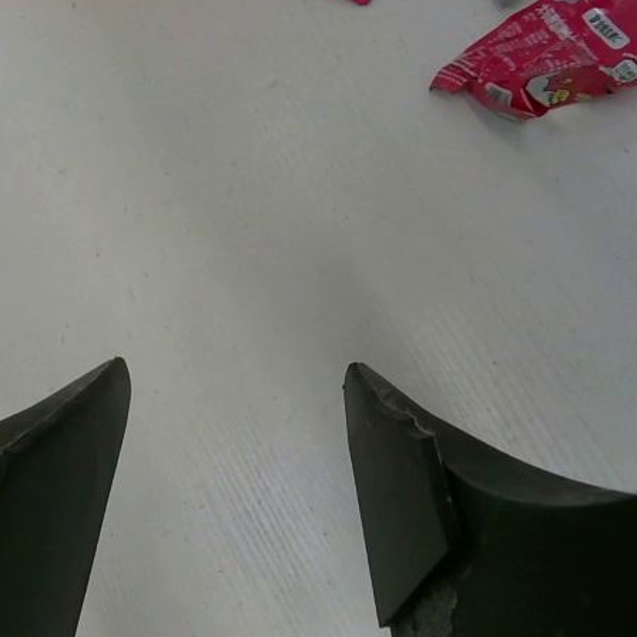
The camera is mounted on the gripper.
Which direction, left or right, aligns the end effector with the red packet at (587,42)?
right
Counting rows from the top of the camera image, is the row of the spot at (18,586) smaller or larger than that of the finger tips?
larger
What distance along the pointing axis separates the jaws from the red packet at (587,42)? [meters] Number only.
0.208
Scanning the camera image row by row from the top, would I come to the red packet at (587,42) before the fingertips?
yes
